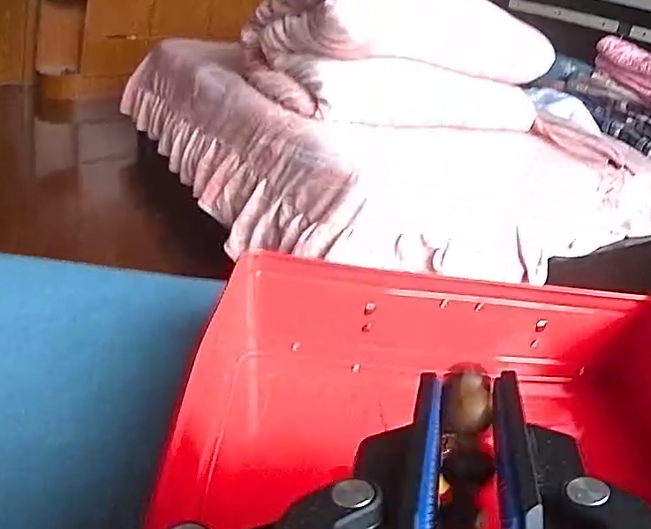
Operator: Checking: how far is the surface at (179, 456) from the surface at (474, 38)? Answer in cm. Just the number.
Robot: 114.6
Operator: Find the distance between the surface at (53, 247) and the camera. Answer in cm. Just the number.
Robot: 148.6
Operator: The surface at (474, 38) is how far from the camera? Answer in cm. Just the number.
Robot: 109.6
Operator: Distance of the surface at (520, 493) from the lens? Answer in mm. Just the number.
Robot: 73
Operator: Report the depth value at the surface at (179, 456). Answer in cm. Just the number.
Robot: 16.8
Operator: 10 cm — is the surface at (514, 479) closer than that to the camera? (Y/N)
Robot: Y
